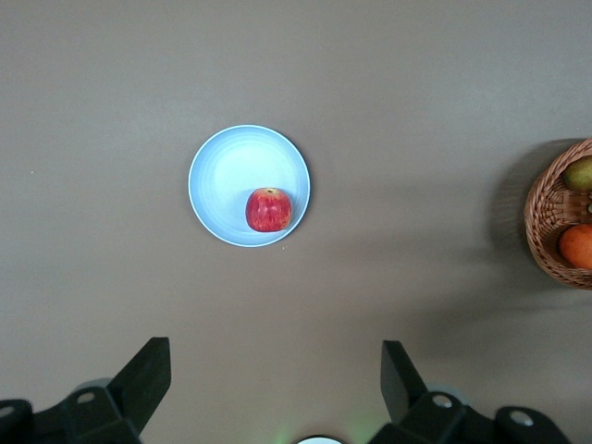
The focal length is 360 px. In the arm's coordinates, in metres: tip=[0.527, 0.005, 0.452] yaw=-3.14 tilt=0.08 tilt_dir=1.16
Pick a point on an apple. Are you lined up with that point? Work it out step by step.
Apple: pixel (269, 210)
Spot straight below the gripper: (301, 218)
Offset right in the picture ≈ -0.047 m
Offset up in the picture ≈ 0.023 m
Picture right, in the arm's axes = (cos(yaw), sin(yaw)) = (cos(-3.14), sin(-3.14)) = (-1.000, -0.002)
Picture up, in the arm's axes = (-sin(yaw), cos(yaw)) = (0.002, -1.000)
Move = offset right * picture right + offset up * picture up = -0.047 * (-1.000, -0.002) + 0.023 * (0.002, -1.000) = (0.047, -0.023) m
New position = tip + move = (0.527, 0.005) + (0.047, -0.023) = (0.574, -0.018) m
Length of the move = sqrt(0.047^2 + (-0.023)^2) = 0.052 m
Lined up (within 0.02 m)? 0.052 >= 0.02, so no
